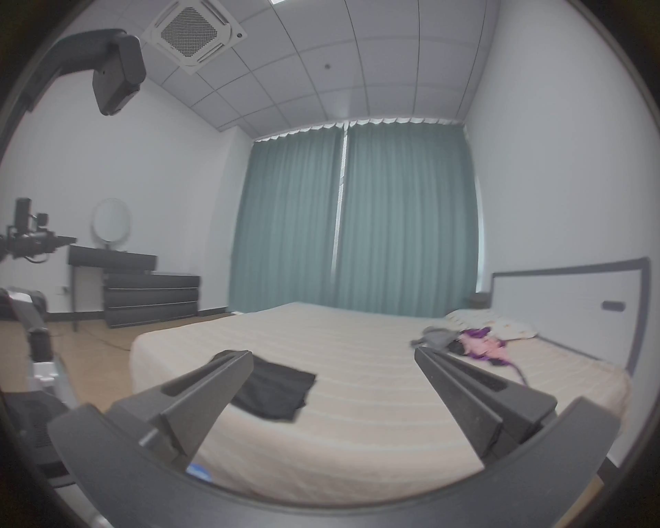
point (303, 196) camera depth = 2.25 m.
point (232, 141) observed depth = 2.16 m.
point (431, 306)-point (246, 399) closer to camera = Point (246, 399).
range point (408, 275) to point (247, 126) = 3.19 m.
point (303, 196) / point (431, 306) distance = 2.05 m.
